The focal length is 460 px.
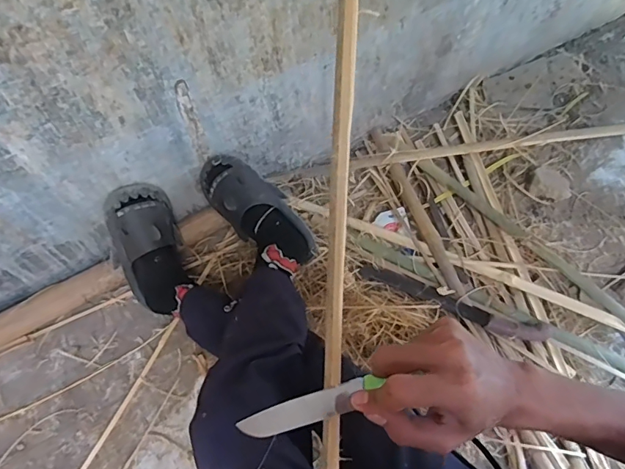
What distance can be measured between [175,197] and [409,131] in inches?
25.34

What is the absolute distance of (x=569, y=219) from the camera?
1.132 meters

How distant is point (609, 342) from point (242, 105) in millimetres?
957

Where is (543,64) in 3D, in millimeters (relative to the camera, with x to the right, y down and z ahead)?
(691, -503, 1365)

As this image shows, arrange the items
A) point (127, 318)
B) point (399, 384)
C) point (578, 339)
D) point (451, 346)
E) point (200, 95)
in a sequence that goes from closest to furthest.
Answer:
point (399, 384) < point (451, 346) < point (200, 95) < point (578, 339) < point (127, 318)

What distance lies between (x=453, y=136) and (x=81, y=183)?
0.905m

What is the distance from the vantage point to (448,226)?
111.4 cm

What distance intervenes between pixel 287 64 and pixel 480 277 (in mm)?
620

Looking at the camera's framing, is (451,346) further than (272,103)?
No

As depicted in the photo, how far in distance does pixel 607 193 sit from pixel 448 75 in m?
0.518

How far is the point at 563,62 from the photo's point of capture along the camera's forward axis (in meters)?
1.382

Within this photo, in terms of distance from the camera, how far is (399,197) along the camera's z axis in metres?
1.146

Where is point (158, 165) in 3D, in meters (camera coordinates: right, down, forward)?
(-0.308, -0.136, 0.951)

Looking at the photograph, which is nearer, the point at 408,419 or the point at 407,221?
the point at 408,419

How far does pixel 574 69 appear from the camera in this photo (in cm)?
137.2

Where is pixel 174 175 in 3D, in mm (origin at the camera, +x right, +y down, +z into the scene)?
(-292, -124, 1003)

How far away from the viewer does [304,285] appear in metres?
1.028

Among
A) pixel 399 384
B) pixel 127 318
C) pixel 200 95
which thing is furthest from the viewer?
pixel 127 318

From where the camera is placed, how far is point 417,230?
107.9 cm

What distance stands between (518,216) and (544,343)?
12.87 inches

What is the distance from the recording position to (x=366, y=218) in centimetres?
113.5

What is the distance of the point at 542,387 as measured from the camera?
357 millimetres
